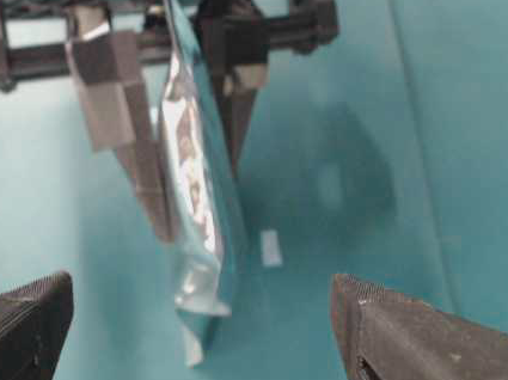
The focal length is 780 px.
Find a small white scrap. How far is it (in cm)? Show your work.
Pixel: (271, 249)
Edge pixels: (269, 229), (272, 266)
Size in pixels = sqrt((272 - 269)^2 + (266 - 229)^2) = 37 px
Actual size: about 1.9 cm
Depth = focal length * actual size / size in pixels = 780 * 1.9 / 37 = 40.1 cm
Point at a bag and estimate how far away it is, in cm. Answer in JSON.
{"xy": [195, 207], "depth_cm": 26.4}
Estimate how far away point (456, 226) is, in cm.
40.3
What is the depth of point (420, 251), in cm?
39.8
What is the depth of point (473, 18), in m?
0.438
